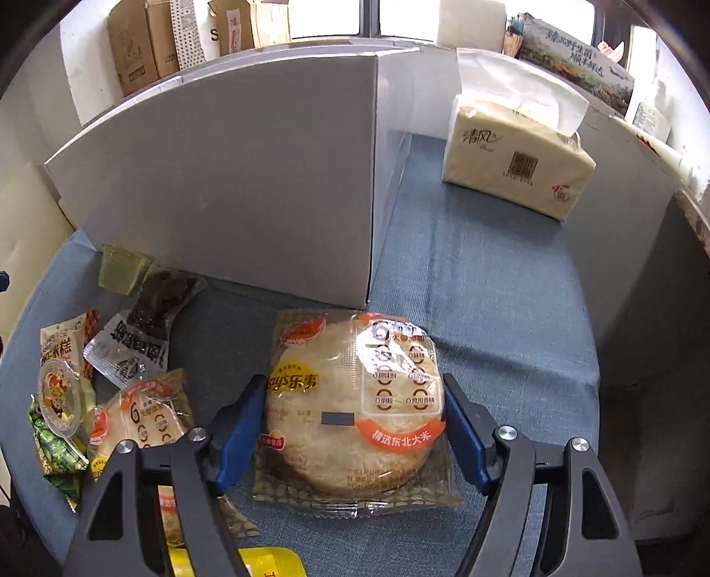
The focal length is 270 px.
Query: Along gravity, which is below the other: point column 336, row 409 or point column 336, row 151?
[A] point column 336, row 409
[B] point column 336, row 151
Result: [A]
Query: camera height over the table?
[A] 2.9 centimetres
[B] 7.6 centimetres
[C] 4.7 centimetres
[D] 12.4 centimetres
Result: [D]
